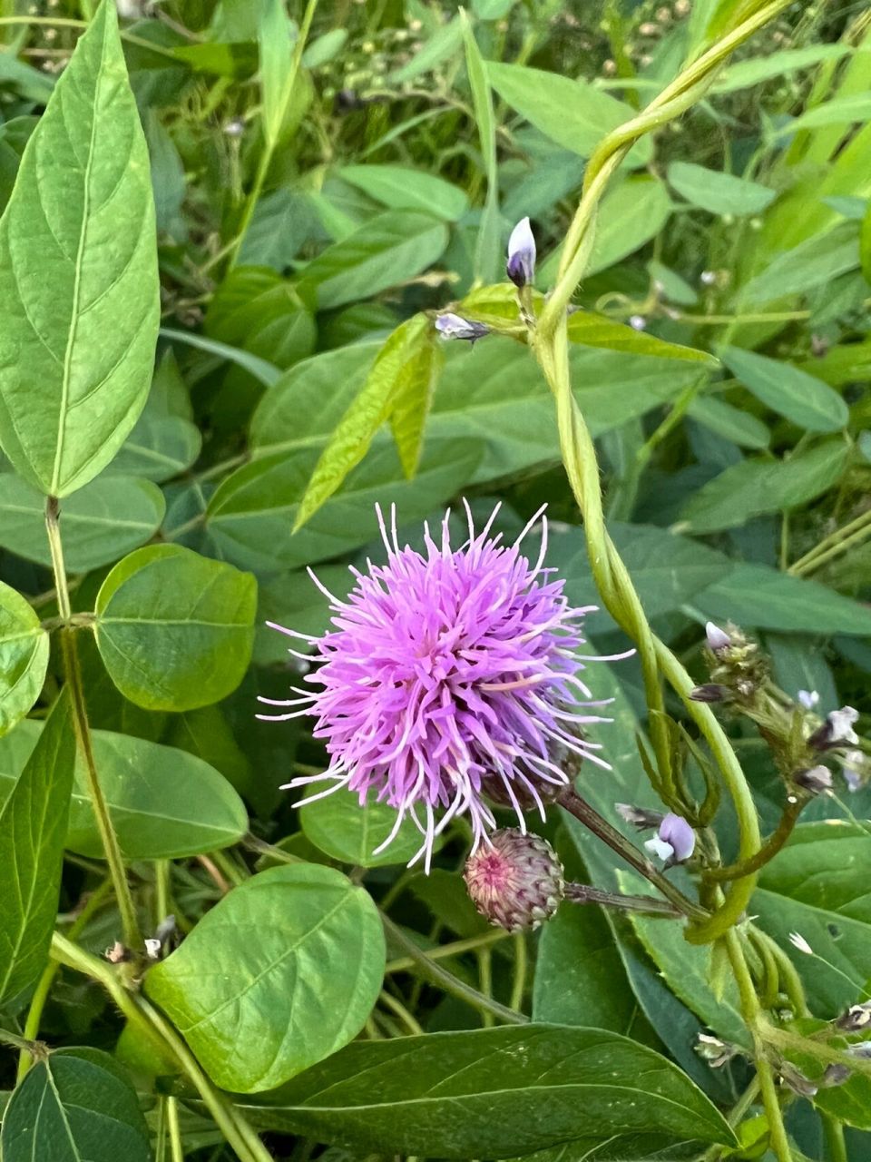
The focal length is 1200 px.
In this picture, how far from the camera is the thistle bud at column 514, row 880? Give it in cm. Roughly is fine. Return JSON.
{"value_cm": 12}
In this picture, how far from the camera is the broad green leaf at column 489, row 1095? Give it in cm. Roughly is fine. Return JSON.
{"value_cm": 12}
In this picture, how far from the camera is the pink-purple floret? Give it in cm. Roughly is fine. Return JSON.
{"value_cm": 12}
In this picture, how far from the camera is pixel column 119, row 511? Give it in cm. Roughly is fine. Return JSON.
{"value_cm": 14}
In this picture, how far from the camera is pixel column 94, row 412? Give it in cm. Roughly is fine. Return JSON.
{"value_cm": 12}
In this picture, how far from the camera is pixel column 151, row 624? Give it in cm. Roughly is fine. Return JSON.
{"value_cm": 13}
